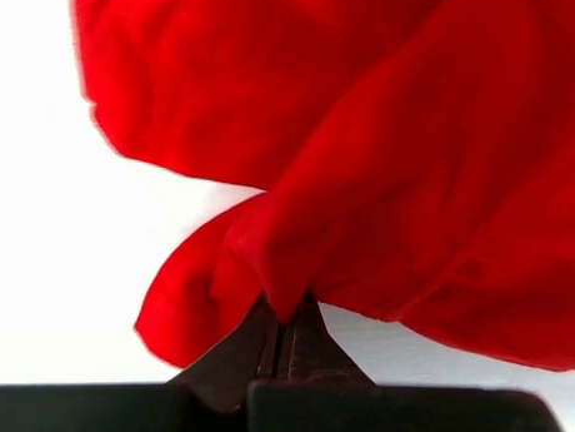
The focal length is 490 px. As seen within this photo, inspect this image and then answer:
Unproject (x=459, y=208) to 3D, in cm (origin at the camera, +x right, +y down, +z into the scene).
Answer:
(4.4, -0.2, 12.5)

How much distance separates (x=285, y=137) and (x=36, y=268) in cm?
11.0

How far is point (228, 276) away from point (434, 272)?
0.205 feet

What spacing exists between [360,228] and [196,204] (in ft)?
0.186

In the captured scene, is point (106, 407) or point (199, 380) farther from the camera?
point (199, 380)

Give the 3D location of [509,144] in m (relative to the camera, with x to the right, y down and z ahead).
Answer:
(0.053, -0.017, 0.116)

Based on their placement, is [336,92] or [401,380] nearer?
[336,92]

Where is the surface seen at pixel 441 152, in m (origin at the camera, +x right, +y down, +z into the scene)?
(0.038, -0.016, 0.119)

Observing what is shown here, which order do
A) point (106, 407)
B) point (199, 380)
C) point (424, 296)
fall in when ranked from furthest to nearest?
1. point (424, 296)
2. point (199, 380)
3. point (106, 407)

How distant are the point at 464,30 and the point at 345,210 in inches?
1.95

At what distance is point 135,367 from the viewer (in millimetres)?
197

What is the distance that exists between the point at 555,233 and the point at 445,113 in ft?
0.143

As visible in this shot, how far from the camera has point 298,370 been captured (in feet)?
0.277

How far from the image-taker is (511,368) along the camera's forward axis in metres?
0.170

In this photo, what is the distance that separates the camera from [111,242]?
17.1cm

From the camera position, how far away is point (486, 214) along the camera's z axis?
4.91 inches

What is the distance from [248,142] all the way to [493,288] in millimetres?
81

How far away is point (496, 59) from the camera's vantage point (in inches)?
4.33

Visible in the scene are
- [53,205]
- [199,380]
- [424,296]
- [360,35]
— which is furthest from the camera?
[53,205]

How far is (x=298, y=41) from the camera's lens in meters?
0.118

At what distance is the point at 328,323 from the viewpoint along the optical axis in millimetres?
173

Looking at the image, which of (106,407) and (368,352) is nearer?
(106,407)

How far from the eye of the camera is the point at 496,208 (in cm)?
12.3
